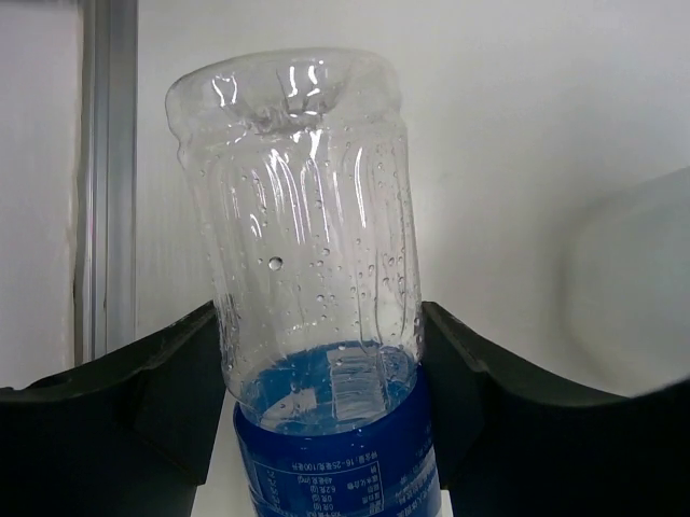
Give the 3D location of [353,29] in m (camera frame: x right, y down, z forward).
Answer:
(0.005, -0.163, 0.290)

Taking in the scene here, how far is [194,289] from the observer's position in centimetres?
26.2

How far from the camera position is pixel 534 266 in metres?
0.303

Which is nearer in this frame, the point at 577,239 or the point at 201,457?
the point at 201,457

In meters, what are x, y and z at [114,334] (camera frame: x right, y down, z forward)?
(-0.140, 0.042, 0.255)

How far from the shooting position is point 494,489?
77 mm

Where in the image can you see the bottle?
[307,270]

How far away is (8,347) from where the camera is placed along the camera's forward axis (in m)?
0.242

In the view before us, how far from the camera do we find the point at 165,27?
270 mm

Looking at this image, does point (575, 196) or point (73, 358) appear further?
point (575, 196)

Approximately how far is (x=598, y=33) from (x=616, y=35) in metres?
0.015

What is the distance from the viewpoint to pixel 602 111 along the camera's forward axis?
1.048 ft

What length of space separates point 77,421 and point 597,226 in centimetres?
34.3

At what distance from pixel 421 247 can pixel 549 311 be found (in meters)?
0.107

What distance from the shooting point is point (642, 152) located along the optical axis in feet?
1.059

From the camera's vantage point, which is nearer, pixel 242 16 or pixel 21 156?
pixel 21 156

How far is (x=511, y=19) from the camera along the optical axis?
12.25 inches

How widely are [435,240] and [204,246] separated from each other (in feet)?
0.502
